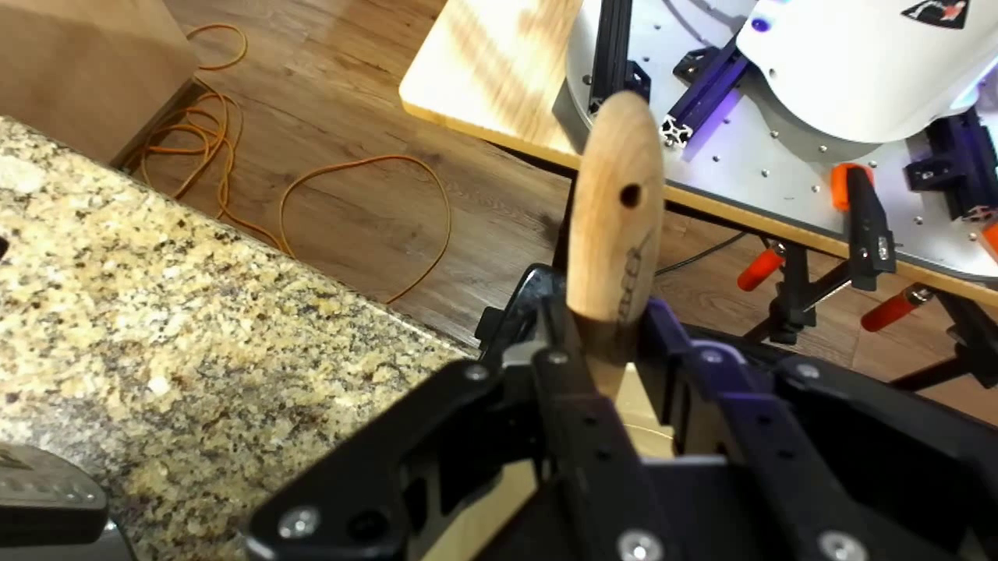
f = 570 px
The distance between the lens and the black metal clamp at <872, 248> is 40 cm.
